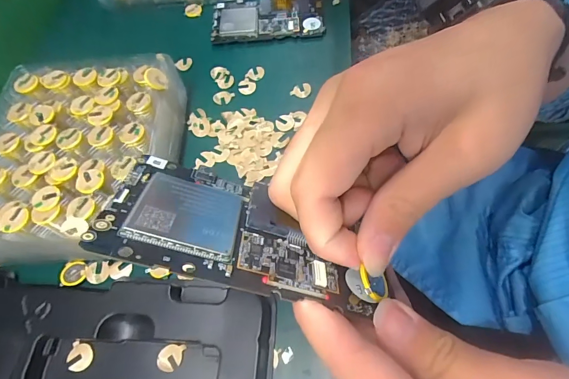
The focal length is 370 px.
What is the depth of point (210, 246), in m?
0.161
